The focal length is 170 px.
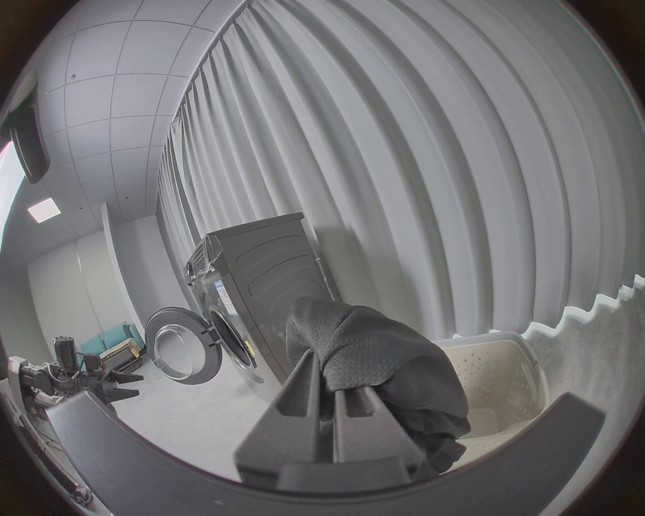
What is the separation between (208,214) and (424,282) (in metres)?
1.805

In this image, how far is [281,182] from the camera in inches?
37.14

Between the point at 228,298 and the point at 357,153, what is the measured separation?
2.502 ft

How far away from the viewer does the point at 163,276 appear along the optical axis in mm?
3307

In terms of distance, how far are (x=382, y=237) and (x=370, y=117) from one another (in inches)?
19.62

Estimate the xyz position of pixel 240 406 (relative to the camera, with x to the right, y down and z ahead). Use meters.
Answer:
(-0.481, 0.875, 0.764)

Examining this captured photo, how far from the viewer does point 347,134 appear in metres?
0.690

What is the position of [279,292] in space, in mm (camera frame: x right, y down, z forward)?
(-143, 115, 557)

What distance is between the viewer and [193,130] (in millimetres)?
1286

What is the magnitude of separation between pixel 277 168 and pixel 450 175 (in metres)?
0.869

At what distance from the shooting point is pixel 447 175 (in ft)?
1.613

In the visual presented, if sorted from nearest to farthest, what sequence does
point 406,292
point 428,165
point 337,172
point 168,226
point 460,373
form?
point 460,373 < point 428,165 < point 337,172 < point 406,292 < point 168,226

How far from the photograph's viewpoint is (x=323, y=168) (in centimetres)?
80.1

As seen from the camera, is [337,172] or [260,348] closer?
[260,348]

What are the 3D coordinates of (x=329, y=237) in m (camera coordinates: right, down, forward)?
(0.034, -0.103, 0.874)

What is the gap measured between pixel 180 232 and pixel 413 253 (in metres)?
2.541

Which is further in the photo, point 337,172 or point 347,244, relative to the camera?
point 347,244

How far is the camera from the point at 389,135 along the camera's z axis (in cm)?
55.1

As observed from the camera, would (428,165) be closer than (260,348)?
No

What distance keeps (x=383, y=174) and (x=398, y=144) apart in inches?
5.17

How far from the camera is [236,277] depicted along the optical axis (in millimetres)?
457

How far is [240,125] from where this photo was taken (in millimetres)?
990

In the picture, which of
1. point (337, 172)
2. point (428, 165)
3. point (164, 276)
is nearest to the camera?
point (428, 165)
